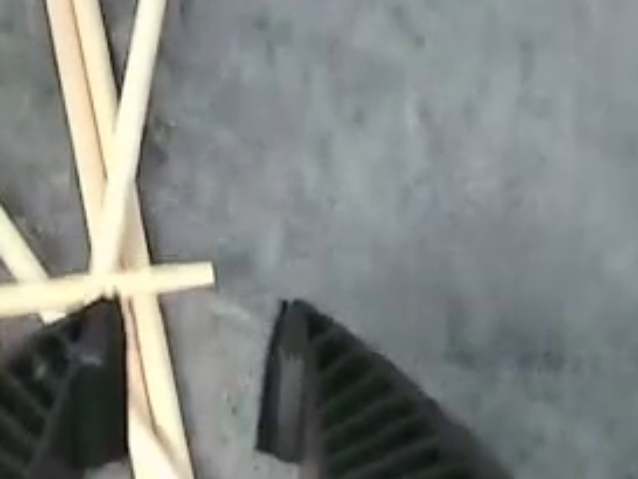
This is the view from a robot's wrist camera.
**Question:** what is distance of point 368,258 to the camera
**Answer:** 221 mm

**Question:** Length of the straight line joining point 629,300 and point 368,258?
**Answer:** 54 mm

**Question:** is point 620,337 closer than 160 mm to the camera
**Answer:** nope

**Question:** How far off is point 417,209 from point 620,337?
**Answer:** 48 mm

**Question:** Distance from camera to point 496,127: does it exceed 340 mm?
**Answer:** nope

